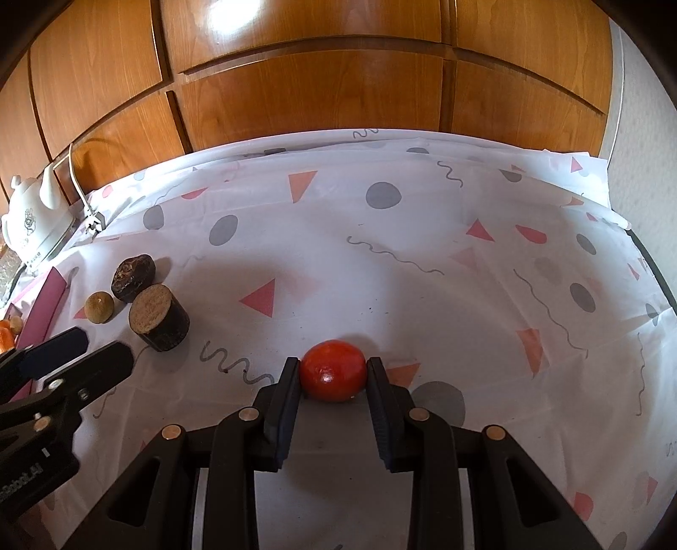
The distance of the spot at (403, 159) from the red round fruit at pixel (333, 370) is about 20.0 centimeters.
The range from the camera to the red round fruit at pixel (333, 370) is 10.4 centimeters.
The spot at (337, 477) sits 9.1 centimeters from the camera.
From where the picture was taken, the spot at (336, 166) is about 21.3 centimeters away.
